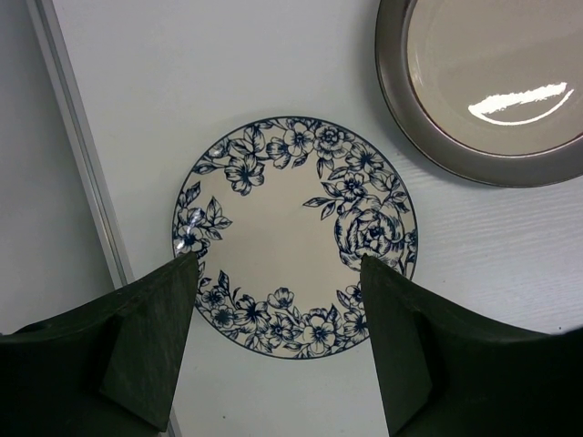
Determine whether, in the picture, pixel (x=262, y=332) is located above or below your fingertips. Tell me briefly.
In the picture, pixel (x=262, y=332) is below the fingertips.
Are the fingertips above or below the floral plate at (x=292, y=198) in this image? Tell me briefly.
In the image, the fingertips are below the floral plate at (x=292, y=198).
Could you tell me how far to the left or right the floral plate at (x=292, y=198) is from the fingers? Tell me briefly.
Just about 0.2 in to the right.
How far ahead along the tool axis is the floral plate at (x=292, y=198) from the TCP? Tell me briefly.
Still 5.7 in.
